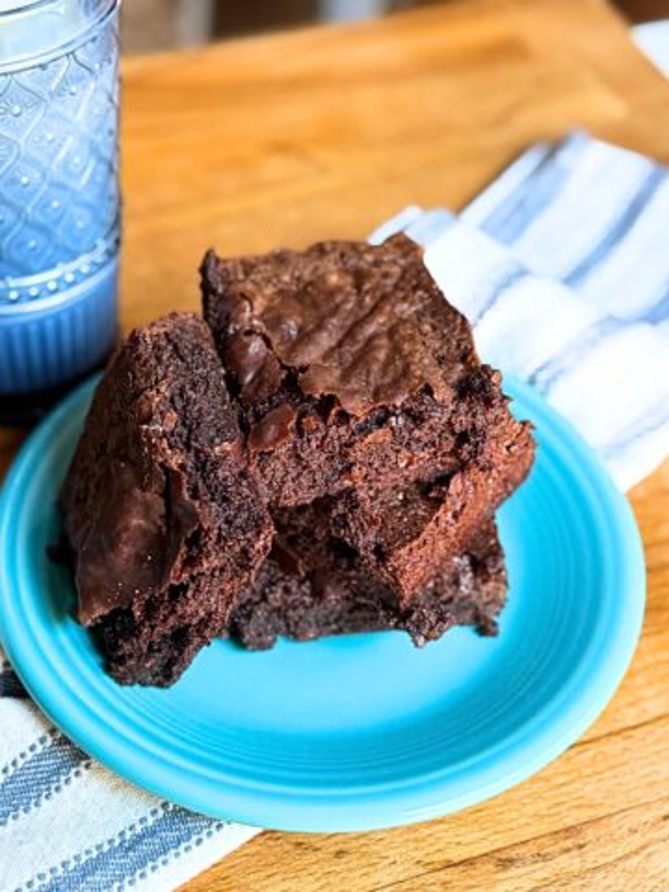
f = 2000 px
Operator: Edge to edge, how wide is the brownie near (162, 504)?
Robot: The physical width of the brownie near (162, 504) comes out to 2.1 inches.
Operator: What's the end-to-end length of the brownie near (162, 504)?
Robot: The estimated length of the brownie near (162, 504) is 3.7 inches.
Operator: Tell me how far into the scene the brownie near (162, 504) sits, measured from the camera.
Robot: The camera depth at the brownie near (162, 504) is 20.1 inches.
